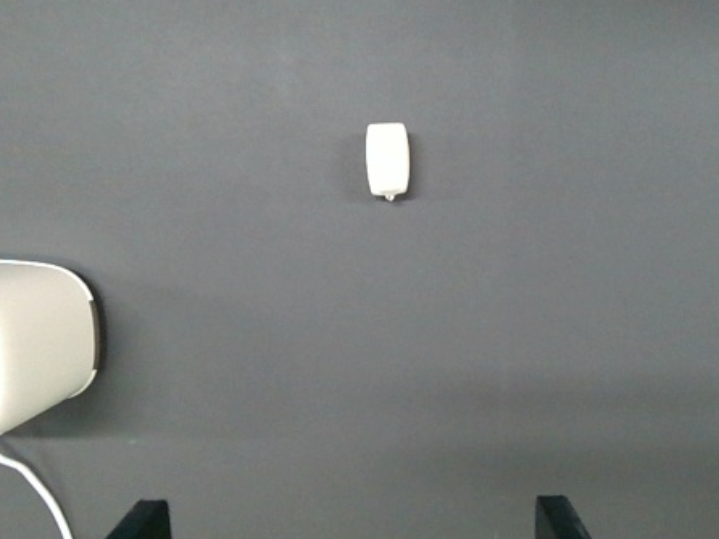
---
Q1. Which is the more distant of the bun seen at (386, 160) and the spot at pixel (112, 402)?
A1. spot at pixel (112, 402)

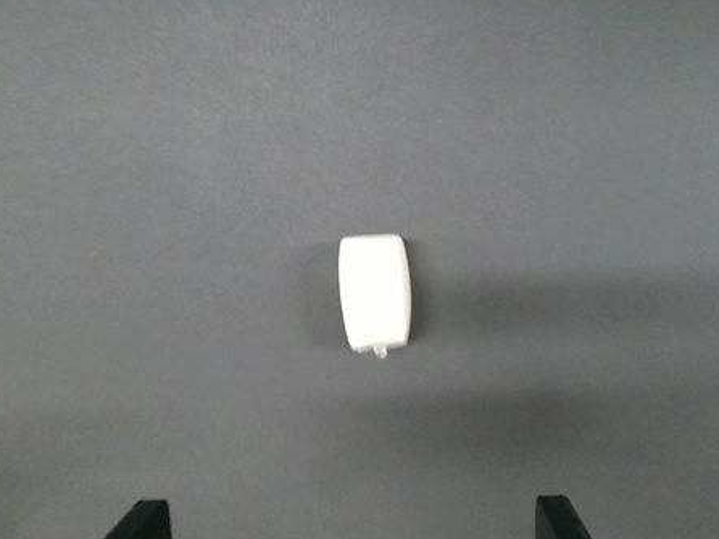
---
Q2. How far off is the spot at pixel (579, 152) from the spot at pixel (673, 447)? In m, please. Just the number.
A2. 0.194

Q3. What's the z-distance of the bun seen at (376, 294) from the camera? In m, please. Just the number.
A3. 0.338

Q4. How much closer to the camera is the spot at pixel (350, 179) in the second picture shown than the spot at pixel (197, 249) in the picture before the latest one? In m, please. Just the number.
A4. 0.257

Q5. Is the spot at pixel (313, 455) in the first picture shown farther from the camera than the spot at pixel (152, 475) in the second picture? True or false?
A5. true

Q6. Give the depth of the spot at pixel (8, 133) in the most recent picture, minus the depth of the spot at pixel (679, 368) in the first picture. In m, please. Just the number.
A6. -0.220

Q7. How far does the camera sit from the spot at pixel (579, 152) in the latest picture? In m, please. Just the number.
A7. 0.354

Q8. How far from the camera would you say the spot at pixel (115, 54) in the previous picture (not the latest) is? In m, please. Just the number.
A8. 0.608

